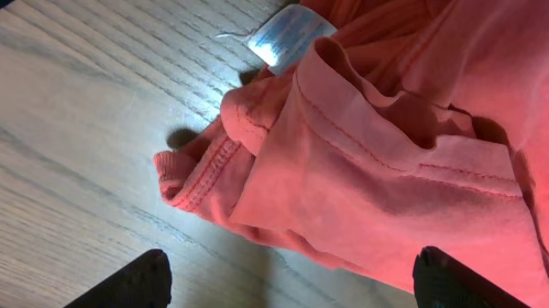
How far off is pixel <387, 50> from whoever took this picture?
13.0 centimetres

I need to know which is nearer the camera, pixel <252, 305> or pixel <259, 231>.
pixel <259, 231>

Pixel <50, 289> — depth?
24.7 centimetres

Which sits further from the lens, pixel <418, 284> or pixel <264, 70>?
pixel <264, 70>

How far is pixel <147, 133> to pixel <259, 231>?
7.7 centimetres

